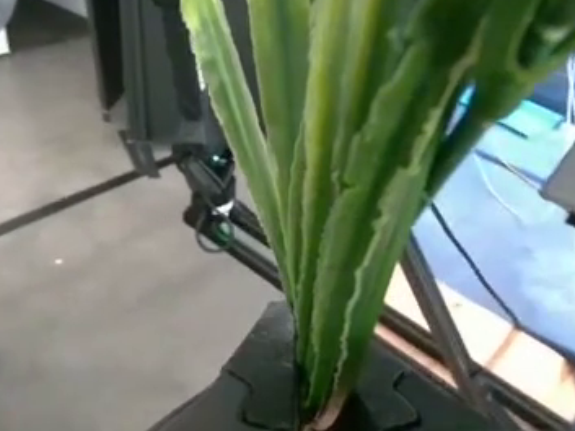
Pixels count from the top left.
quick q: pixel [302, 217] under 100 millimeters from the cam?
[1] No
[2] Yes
2
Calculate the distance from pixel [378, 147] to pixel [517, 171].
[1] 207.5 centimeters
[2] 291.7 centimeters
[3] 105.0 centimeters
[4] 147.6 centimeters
2
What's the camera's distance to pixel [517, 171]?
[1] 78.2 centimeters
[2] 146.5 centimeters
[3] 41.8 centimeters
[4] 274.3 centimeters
4
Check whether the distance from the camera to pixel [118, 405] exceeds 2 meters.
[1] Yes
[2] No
2
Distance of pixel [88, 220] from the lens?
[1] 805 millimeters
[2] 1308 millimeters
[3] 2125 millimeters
3
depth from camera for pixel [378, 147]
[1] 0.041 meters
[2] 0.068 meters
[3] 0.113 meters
2
